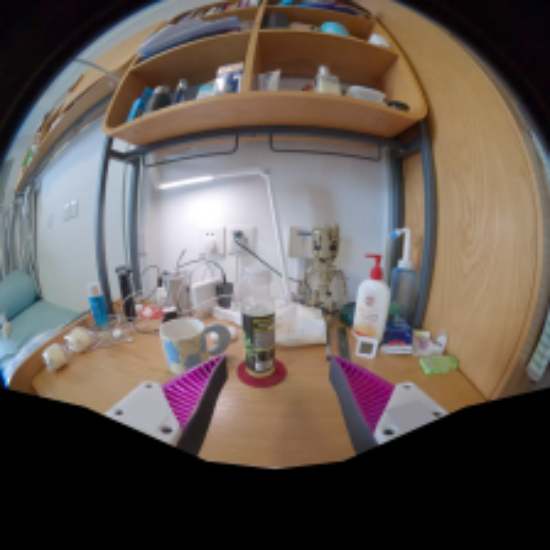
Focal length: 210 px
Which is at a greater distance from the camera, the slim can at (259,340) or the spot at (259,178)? The spot at (259,178)
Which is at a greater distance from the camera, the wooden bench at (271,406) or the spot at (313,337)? The spot at (313,337)
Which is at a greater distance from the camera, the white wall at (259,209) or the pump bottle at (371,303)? The white wall
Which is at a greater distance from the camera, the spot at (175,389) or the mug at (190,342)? The mug at (190,342)
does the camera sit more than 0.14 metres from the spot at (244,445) Yep
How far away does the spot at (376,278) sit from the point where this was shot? 41.2 centimetres
